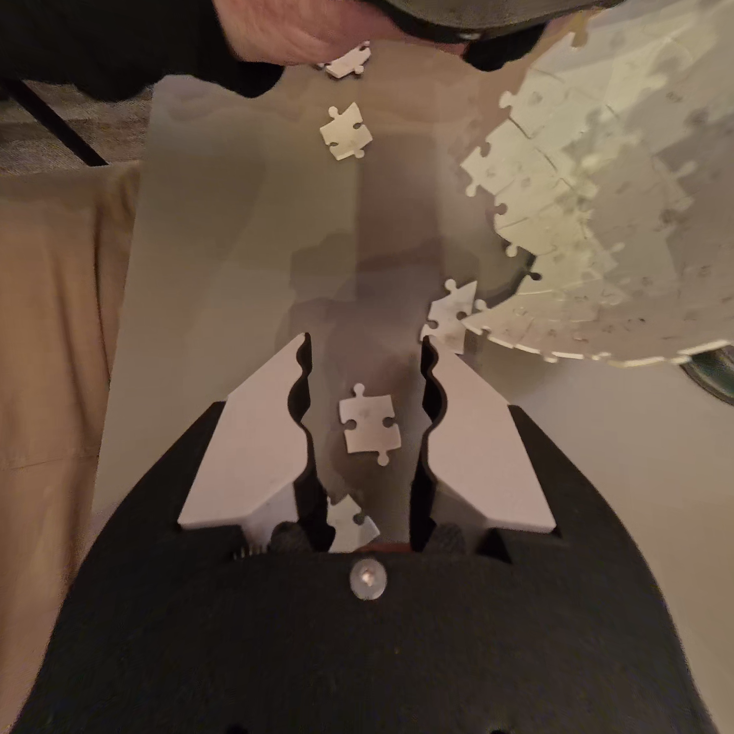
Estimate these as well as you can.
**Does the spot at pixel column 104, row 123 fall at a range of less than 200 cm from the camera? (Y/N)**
Y

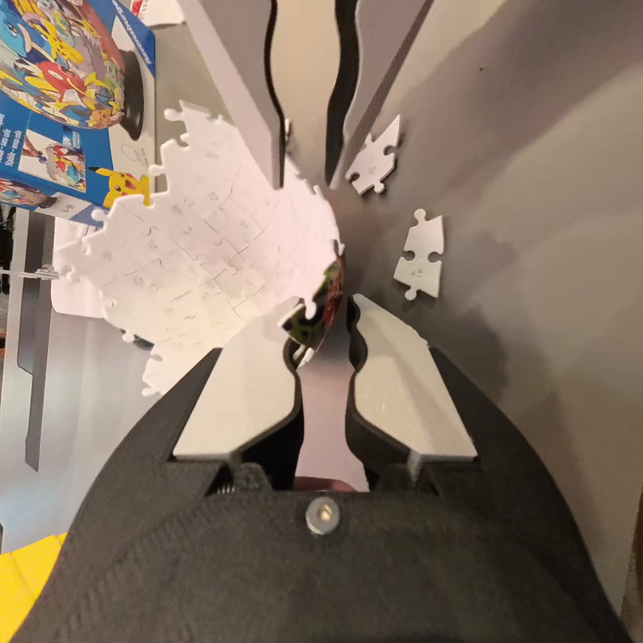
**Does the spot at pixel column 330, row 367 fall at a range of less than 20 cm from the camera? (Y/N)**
Y

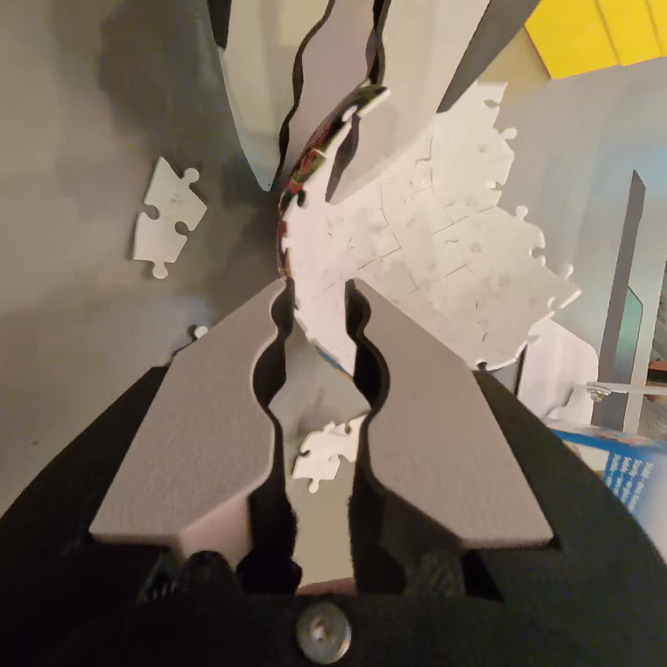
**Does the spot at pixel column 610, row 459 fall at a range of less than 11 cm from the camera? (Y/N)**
N

